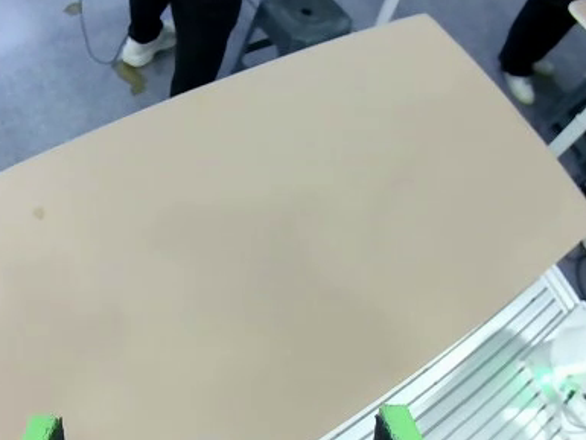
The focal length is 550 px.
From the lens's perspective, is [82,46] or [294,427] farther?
[82,46]

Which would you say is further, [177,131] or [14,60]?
[14,60]

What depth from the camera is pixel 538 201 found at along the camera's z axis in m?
1.014

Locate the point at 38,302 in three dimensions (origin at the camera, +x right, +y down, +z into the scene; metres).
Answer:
(-0.358, 0.113, 0.718)

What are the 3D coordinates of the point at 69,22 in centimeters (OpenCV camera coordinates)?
(-93.4, -87.6, 214.8)

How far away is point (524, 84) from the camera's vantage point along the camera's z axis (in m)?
2.446

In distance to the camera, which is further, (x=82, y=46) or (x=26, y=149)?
(x=82, y=46)

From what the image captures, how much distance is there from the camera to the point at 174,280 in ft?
2.561

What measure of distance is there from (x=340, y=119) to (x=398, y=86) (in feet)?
0.553

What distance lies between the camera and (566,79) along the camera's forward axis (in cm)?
269.5

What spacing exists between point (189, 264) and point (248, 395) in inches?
8.27

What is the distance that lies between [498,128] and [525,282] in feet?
1.098

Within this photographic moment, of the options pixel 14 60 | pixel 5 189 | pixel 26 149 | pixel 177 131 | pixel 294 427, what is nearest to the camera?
pixel 294 427

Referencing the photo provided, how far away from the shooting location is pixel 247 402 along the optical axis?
721mm

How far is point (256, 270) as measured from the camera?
2.678ft

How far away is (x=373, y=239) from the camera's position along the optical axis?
0.885 m

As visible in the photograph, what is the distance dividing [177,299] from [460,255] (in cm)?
47.5

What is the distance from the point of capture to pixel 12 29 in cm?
207.9

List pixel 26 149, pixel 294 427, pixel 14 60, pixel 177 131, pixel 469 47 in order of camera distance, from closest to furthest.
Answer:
pixel 294 427 < pixel 177 131 < pixel 26 149 < pixel 14 60 < pixel 469 47

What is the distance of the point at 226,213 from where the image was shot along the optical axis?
2.785ft

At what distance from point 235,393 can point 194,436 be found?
82 mm

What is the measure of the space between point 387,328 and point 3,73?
1.883 meters

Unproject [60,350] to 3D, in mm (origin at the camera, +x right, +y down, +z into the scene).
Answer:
(-317, 177, 694)
